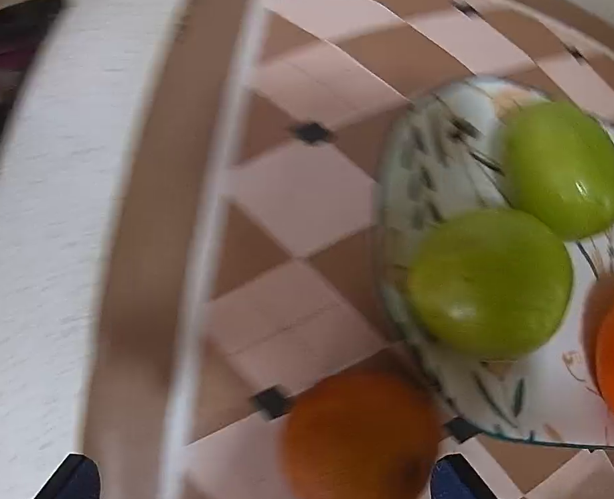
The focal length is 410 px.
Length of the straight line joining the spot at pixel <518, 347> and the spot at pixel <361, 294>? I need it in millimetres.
69 mm
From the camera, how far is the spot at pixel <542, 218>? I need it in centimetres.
14.0 cm
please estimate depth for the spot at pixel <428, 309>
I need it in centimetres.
12.3 cm
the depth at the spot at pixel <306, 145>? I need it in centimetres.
18.2 cm
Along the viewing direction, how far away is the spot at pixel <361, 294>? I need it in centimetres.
16.7 cm
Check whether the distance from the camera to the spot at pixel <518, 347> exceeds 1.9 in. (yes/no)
yes
